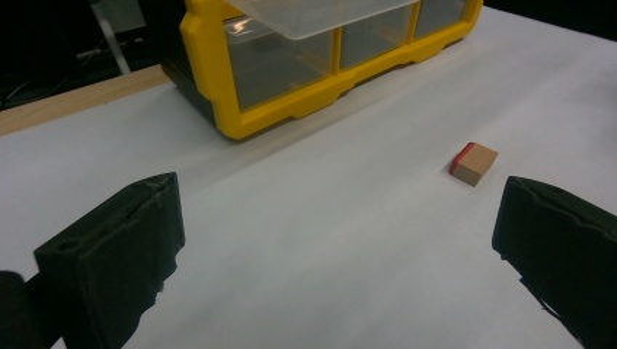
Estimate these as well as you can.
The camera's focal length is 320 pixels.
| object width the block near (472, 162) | 2.5 centimeters. |
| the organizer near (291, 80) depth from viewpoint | 29.8 centimeters. |
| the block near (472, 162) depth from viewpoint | 25.4 centimeters. |
